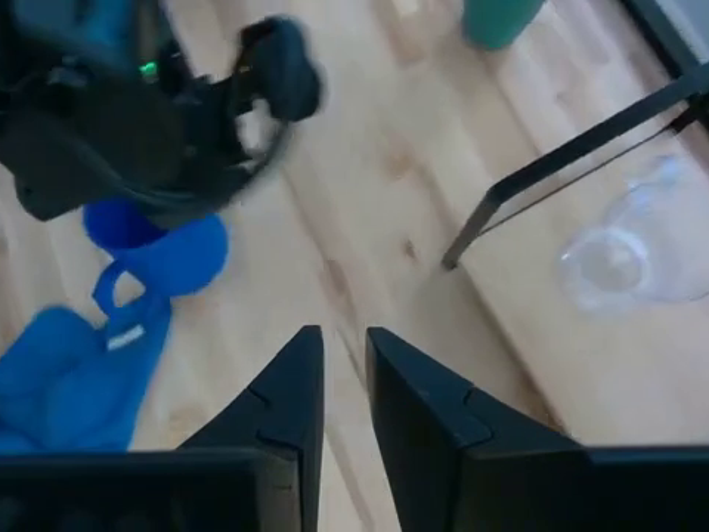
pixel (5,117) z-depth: 6.0 in.
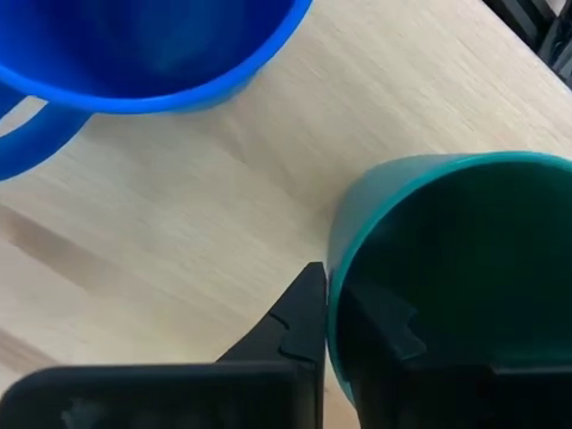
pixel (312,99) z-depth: 6.9 in.
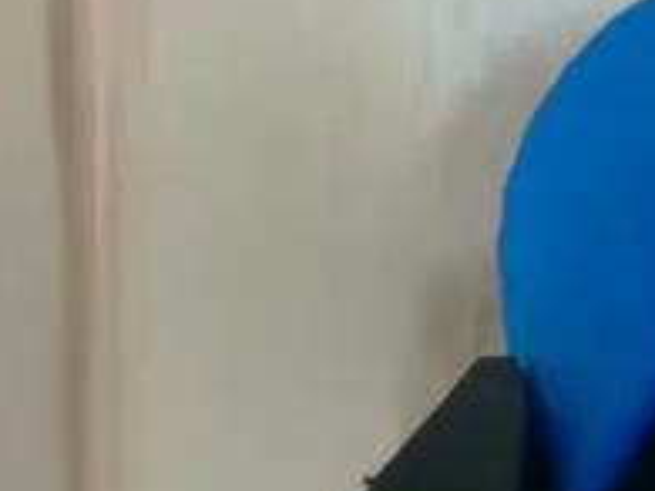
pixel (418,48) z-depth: 7.2 in.
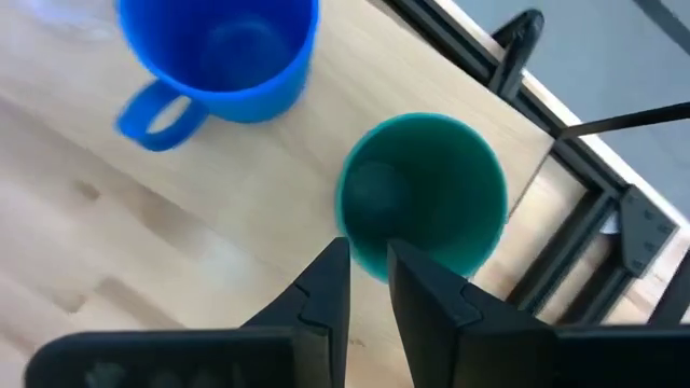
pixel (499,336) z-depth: 2.0 in.
